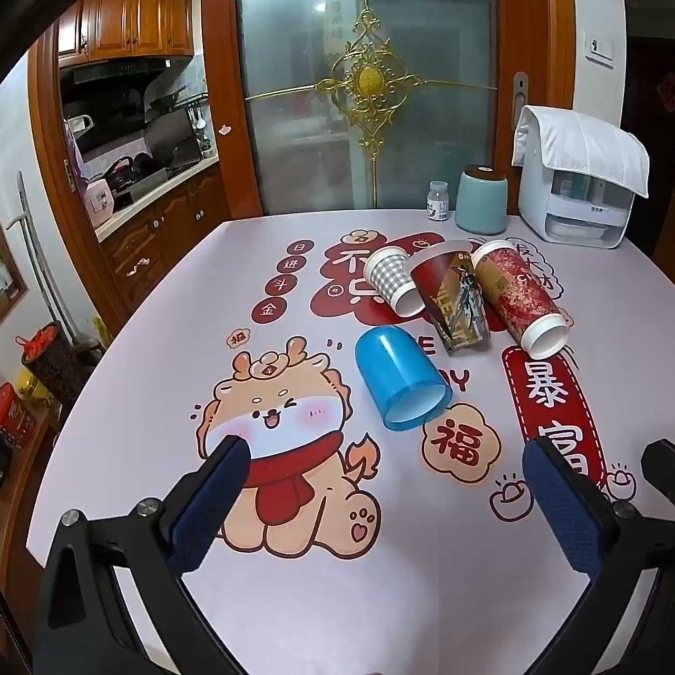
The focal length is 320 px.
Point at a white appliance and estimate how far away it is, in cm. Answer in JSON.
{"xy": [577, 201], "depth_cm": 53.4}
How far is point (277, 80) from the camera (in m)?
0.546
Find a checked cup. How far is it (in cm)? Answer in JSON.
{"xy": [393, 280], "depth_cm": 42.1}
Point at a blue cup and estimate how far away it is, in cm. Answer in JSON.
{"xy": [401, 380], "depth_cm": 29.5}
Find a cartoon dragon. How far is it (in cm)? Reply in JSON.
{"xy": [280, 443], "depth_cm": 31.1}
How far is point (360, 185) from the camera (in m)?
0.761
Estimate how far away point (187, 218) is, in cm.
154.2
